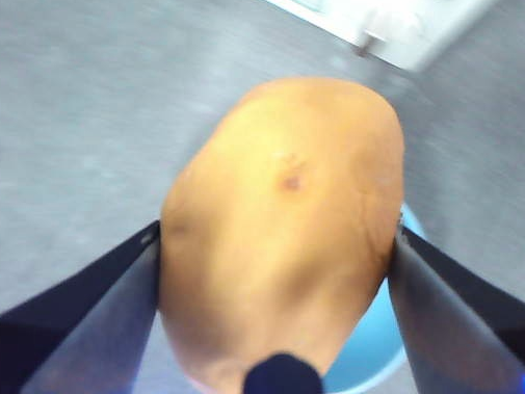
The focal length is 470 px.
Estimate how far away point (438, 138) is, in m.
0.310
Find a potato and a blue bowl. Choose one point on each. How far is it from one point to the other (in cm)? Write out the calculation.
Potato: pixel (280, 217), depth: about 10.4 cm
Blue bowl: pixel (372, 352), depth: about 25.4 cm
Difference in the image plane: about 10.9 cm
Depth difference = 25.4 - 10.4 = 15.0 cm
Straight-line distance = sqrt(difference in the image plane^2 + depth difference^2) = sqrt(10.9^2 + 15.0^2) = 18.5 cm
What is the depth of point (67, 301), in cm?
9.1
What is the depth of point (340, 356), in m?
0.263
